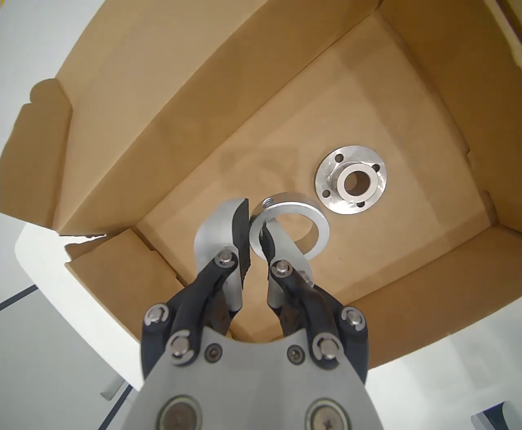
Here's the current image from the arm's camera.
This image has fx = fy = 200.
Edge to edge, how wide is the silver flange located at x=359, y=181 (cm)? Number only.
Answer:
5.5
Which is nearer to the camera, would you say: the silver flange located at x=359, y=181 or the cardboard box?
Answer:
cardboard box
